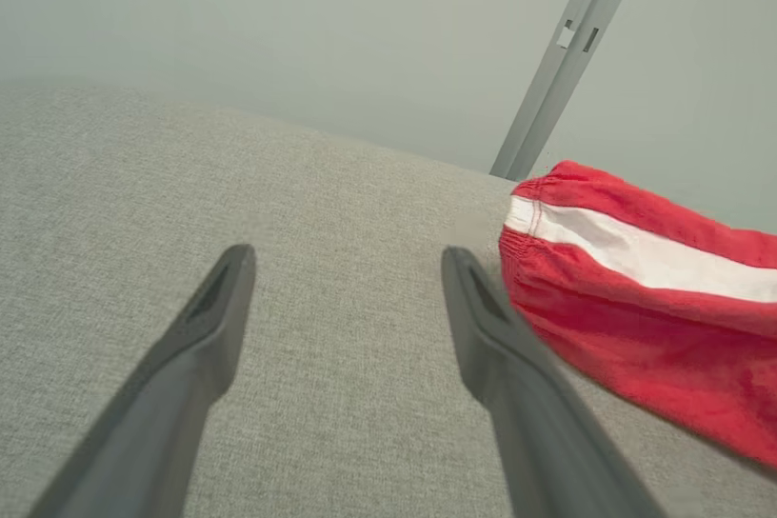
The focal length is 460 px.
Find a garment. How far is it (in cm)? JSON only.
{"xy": [764, 335], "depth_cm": 22.3}
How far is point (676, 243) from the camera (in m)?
0.244
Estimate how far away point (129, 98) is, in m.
0.429
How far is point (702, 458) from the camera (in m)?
0.226
